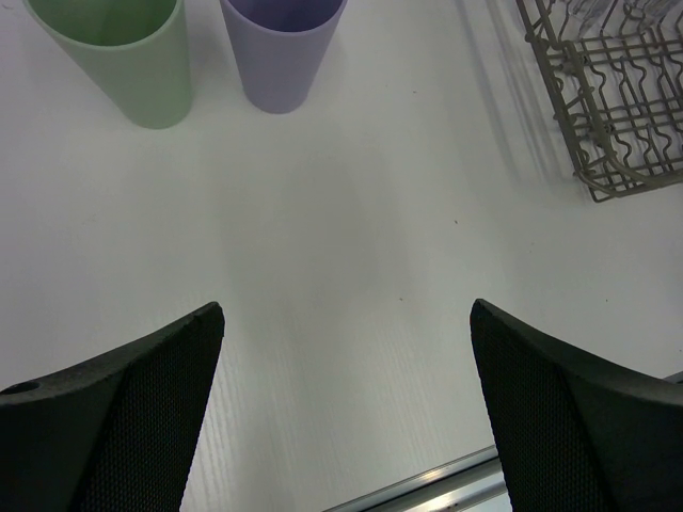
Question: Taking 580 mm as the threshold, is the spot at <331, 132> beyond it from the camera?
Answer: nope

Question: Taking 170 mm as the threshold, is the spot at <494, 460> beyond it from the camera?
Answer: yep

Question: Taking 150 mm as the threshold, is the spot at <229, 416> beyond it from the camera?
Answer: yep

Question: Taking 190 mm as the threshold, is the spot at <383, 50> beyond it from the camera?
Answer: yep

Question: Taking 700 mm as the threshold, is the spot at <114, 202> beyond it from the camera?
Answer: nope

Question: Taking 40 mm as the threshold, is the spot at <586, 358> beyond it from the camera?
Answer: yep

